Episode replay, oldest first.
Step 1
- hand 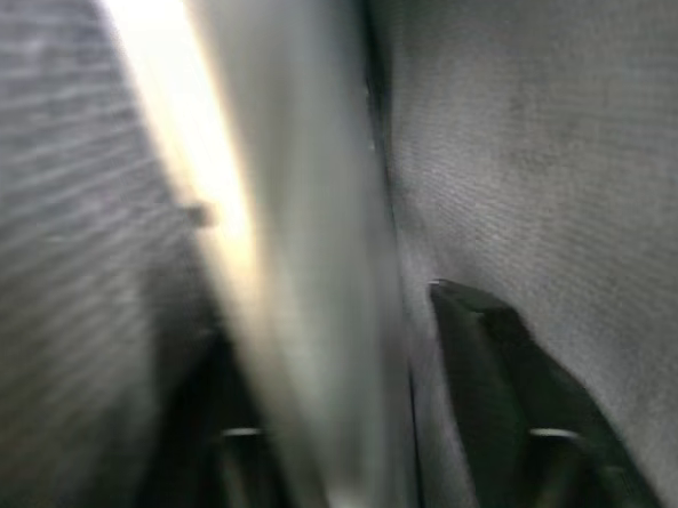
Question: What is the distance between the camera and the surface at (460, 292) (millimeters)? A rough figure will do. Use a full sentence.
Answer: The range from the camera to the surface at (460, 292) is 86 mm.

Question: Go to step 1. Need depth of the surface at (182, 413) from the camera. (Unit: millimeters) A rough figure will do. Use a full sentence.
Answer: The camera sees the surface at (182, 413) at a depth of 69 mm.

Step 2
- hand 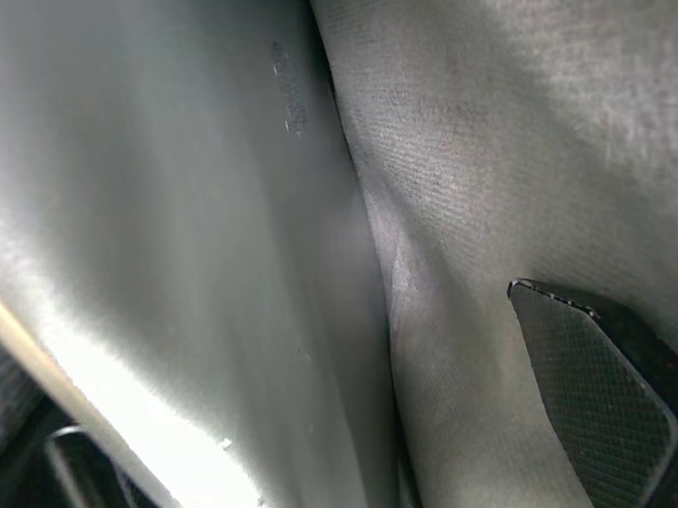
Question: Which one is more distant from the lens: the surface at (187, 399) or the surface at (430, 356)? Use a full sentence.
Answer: Of the surface at (187, 399) and the surface at (430, 356), the camera is farther from the surface at (430, 356).

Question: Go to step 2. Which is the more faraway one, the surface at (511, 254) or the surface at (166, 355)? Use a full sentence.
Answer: Comparing the surface at (166, 355) and the surface at (511, 254), the more distant object is the surface at (511, 254).

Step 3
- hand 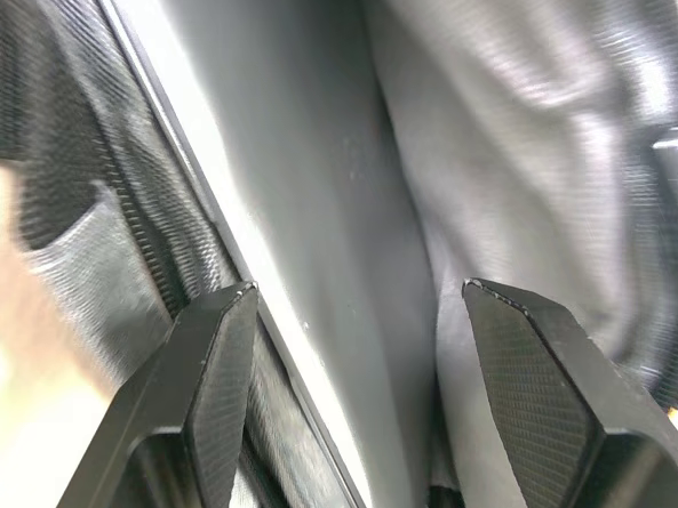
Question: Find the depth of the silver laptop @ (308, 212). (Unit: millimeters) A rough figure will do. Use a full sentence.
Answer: The distance between the lens and the silver laptop @ (308, 212) is 121 mm.

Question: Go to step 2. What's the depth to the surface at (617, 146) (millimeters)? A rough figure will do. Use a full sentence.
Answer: The distance from the camera to the surface at (617, 146) is 62 mm.

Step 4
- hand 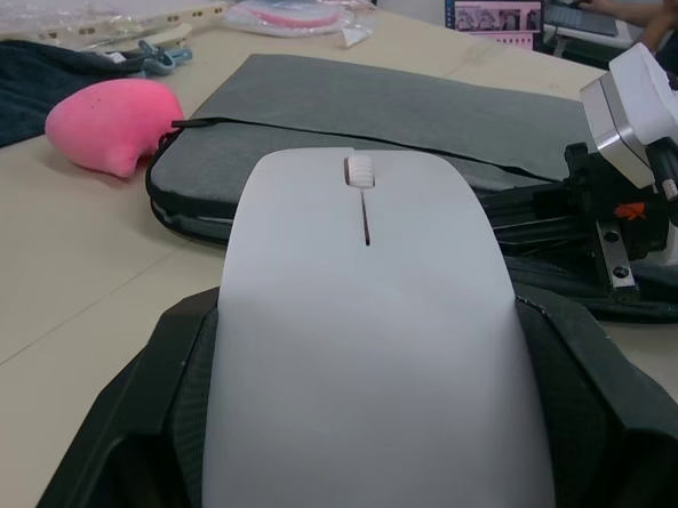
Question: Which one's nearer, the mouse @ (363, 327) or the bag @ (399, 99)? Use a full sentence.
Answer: Between the bag @ (399, 99) and the mouse @ (363, 327), the nearer to the camera turns out to be the mouse.

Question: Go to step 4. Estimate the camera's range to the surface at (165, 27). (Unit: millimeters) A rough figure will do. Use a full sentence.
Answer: The estimated depth of the surface at (165, 27) from the camera is 541 mm.

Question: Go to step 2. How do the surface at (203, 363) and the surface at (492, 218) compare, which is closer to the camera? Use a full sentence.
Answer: When the surface at (203, 363) and the surface at (492, 218) are compared by distance to the camera, the closer is the surface at (203, 363).

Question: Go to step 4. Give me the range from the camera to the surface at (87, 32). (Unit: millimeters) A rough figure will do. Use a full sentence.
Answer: The surface at (87, 32) has a depth from the camera of 467 mm.

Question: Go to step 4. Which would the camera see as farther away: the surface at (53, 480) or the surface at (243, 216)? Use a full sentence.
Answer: Between the surface at (243, 216) and the surface at (53, 480), the one that lies farther from the camera is the surface at (243, 216).

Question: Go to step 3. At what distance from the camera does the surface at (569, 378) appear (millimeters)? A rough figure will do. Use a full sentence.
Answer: From the lens, the surface at (569, 378) is about 63 mm away.

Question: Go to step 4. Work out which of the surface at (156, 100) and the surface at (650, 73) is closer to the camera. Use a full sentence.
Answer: The nearer to the camera, of the surface at (156, 100) and the surface at (650, 73), is the surface at (650, 73).

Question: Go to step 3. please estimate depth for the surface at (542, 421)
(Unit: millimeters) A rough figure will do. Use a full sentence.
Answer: The camera's distance to the surface at (542, 421) comes out to 70 mm.

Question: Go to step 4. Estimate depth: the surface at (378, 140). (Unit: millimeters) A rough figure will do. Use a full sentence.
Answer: Seen from the camera, the surface at (378, 140) lies at a depth of 331 mm.

